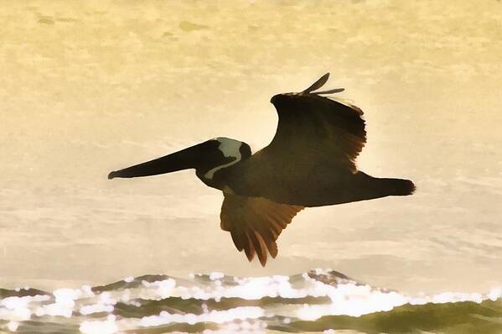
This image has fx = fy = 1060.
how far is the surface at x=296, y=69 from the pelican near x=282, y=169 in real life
0.95 m

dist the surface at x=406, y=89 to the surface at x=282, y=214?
0.95 m

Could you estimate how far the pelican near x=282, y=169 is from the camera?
3.62 m

